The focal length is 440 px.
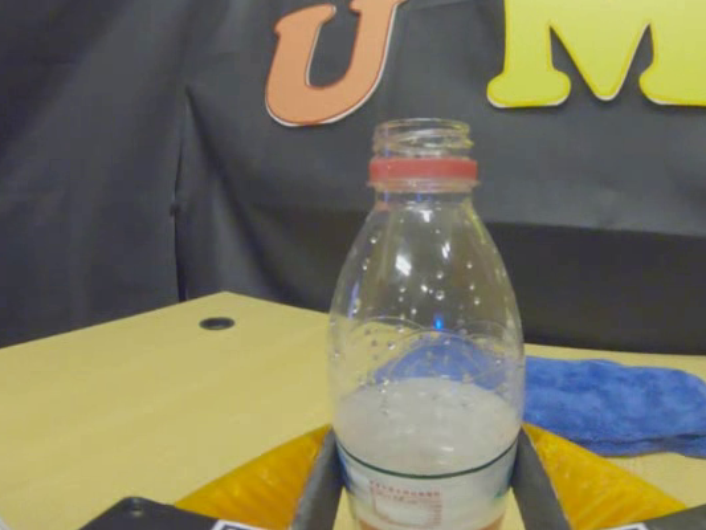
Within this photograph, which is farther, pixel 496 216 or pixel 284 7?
pixel 284 7

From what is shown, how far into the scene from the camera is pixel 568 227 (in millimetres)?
499

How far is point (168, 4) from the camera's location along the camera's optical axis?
0.83 m

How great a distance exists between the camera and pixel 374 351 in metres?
0.11

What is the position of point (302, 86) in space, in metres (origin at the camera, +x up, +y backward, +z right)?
(0.375, -0.752, -0.104)

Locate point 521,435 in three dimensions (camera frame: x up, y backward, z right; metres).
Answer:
(-0.065, -0.128, 0.055)

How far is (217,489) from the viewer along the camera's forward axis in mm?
100

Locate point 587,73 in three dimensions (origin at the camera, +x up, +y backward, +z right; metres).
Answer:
(0.284, -0.450, 0.288)

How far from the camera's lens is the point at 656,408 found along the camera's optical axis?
0.27 metres

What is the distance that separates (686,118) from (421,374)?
1.705 feet

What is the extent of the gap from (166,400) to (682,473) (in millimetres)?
462

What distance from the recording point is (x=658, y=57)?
38.5 cm

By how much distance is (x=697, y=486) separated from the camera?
0.19m

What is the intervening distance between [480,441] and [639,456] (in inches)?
10.13

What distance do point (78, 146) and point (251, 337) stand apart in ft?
2.21

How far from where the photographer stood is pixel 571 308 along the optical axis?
1.703ft

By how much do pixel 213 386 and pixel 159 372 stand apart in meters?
0.09

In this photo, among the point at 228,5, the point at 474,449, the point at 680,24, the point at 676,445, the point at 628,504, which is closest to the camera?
the point at 628,504

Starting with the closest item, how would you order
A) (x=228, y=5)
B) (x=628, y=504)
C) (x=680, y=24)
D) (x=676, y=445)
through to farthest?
(x=628, y=504) → (x=676, y=445) → (x=680, y=24) → (x=228, y=5)

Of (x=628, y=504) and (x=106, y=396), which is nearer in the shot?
(x=628, y=504)

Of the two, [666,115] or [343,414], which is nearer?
[343,414]

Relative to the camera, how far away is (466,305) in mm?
107

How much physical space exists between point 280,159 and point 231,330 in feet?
1.21
